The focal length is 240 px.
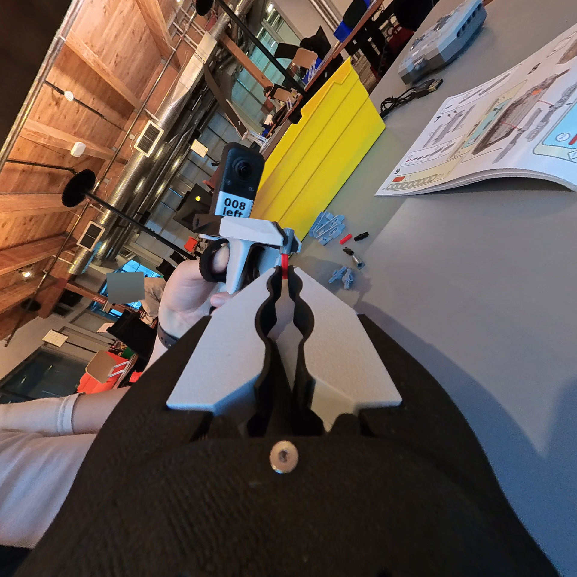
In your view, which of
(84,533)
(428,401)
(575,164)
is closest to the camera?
(84,533)

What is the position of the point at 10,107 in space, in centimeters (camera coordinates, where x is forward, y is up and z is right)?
(186.2, 139.5, -213.7)

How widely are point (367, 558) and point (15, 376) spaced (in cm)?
729.6

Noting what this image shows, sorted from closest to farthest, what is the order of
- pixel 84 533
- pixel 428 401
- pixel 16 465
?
pixel 84 533 → pixel 428 401 → pixel 16 465

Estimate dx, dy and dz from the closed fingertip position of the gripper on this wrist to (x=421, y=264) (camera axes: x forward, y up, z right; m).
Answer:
(0.023, 0.005, 0.098)

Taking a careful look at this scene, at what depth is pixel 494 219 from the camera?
0.490 ft

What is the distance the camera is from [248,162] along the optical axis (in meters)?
0.255

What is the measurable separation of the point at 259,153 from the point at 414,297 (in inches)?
8.32

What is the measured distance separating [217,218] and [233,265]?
3.9cm

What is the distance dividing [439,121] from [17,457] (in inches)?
22.52

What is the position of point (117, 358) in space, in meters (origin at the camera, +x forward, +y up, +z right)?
(2.703, -0.777, -1.915)

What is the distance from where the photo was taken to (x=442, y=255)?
6.54 inches

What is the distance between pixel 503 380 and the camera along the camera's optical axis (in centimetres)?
10.7

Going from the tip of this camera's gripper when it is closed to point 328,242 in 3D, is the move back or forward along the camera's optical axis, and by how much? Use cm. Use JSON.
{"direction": "forward", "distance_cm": 16.1}

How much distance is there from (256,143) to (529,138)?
2.187 meters

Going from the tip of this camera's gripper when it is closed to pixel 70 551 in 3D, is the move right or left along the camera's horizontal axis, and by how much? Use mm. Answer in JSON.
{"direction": "left", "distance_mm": 33}

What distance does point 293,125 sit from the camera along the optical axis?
1.654 ft

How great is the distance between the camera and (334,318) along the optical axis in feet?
0.304

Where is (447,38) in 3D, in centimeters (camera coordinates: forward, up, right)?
(28.5, 29.4, 18.8)

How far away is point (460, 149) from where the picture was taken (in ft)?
0.631

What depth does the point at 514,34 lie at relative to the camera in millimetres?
233

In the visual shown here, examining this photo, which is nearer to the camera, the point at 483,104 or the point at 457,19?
the point at 483,104

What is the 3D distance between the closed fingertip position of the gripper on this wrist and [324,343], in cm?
7.9

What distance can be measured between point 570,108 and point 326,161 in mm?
262

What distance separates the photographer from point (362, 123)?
350mm

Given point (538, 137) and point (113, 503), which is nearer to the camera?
point (113, 503)

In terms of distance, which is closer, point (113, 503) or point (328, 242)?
point (113, 503)
